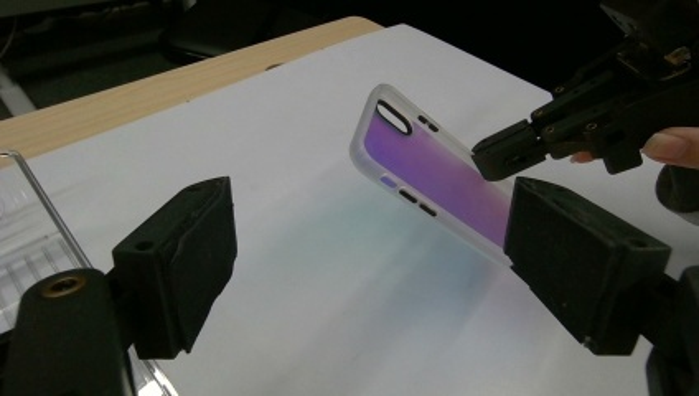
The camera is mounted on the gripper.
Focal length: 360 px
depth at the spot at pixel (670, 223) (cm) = 35.0
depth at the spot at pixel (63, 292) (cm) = 6.1
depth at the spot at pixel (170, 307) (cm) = 6.9
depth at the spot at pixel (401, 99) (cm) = 22.5
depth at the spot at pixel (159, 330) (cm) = 6.8
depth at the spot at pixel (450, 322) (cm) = 25.0
